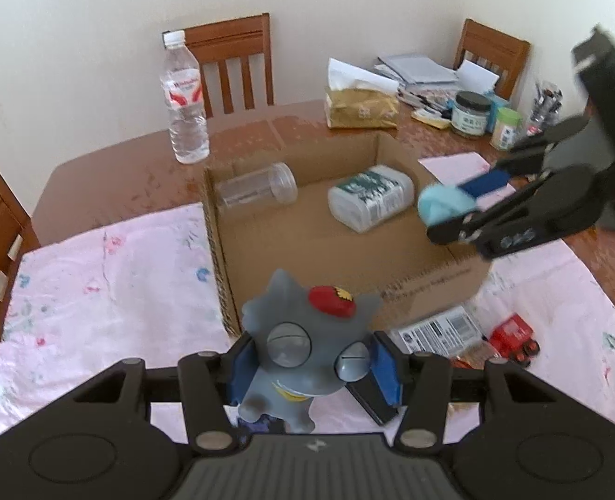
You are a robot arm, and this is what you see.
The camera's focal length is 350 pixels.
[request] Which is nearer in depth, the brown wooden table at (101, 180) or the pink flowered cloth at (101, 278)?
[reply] The pink flowered cloth
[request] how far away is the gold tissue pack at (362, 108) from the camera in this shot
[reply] Roughly 590 mm
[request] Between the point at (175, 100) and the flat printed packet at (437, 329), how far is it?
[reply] Roughly 475 mm
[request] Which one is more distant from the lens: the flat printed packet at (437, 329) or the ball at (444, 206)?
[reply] The flat printed packet
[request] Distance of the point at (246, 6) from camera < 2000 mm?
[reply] Yes
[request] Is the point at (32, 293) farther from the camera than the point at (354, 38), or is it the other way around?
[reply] The point at (354, 38)
